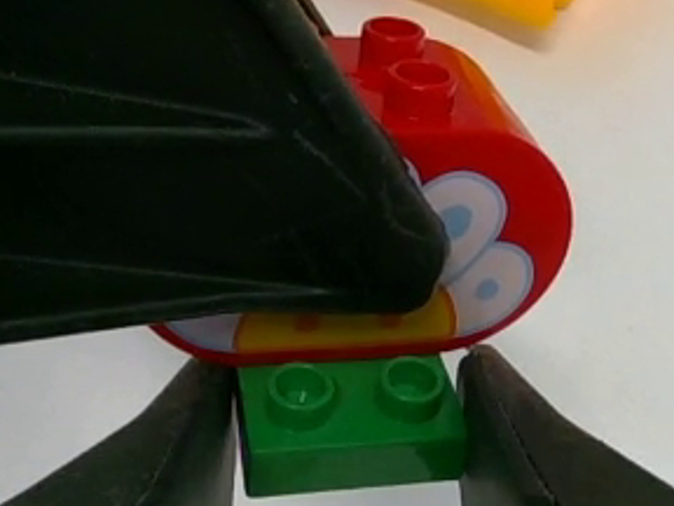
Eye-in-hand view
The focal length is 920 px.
- How far does the camera sit from the spot at pixel column 366, row 303?
Options: 367 mm | 175 mm | 254 mm | 121 mm
- 121 mm
- How far does the camera sit from the spot at pixel column 160, row 132?
Options: 158 mm | 96 mm | 35 mm | 58 mm
- 96 mm
- How far does the camera sit from the spot at pixel column 499, row 69?
Options: 401 mm | 1773 mm | 1080 mm | 658 mm
- 401 mm
- How far does the camera sit from the spot at pixel column 228, row 216?
Options: 182 mm | 309 mm | 107 mm | 526 mm
- 107 mm
- How far does the camera sit from the spot at pixel column 45, row 108?
Options: 50 mm | 90 mm | 160 mm
- 90 mm
- How far does the camera sit from the spot at pixel column 518, row 237?
Options: 16 mm | 129 mm | 32 mm | 65 mm
- 129 mm
